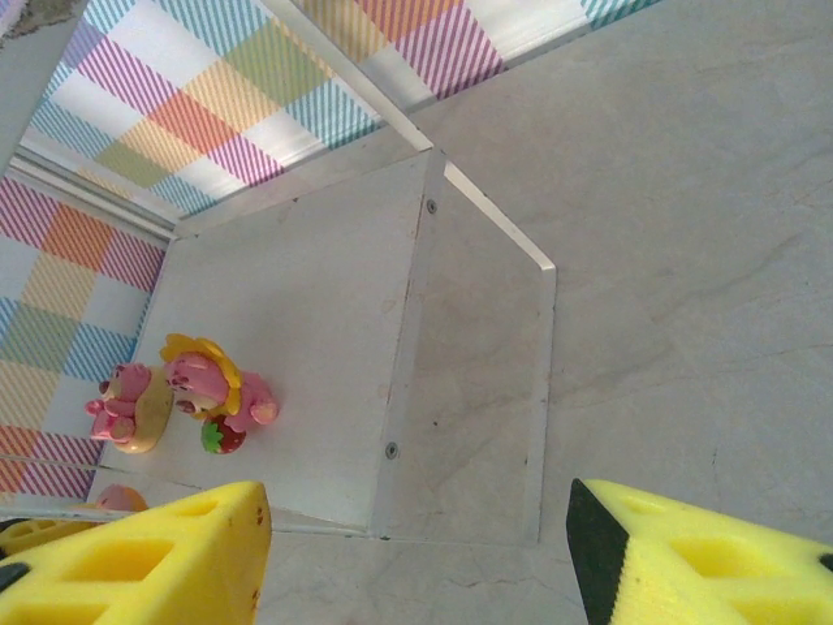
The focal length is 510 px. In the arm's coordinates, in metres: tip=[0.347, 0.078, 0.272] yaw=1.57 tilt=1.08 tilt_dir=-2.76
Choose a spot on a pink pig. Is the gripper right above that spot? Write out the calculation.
Pink pig: at (198, 383)
Going straight down, the gripper lands at: (690, 562)
Error right in the image ≈ -0.172 m
Error up in the image ≈ 0.080 m
Image right, in the arm's axes = (cos(yaw), sin(yaw)) = (cos(1.57), sin(1.57)) = (0.001, 1.000)
Image up, in the arm's axes = (-sin(yaw), cos(yaw)) = (-1.000, 0.001)
Move = error right × image right + error up × image up = -0.172 × (0.001, 1.000) + 0.080 × (-1.000, 0.001) = (-0.080, -0.172) m
Target = tip + move = (0.347, 0.078) + (-0.080, -0.172) = (0.267, -0.094) m
Length of the move = √((-0.080)² + (-0.172)²) = 0.190 m
Lined up (within 0.02 m)? 0.190 ≥ 0.02, so no
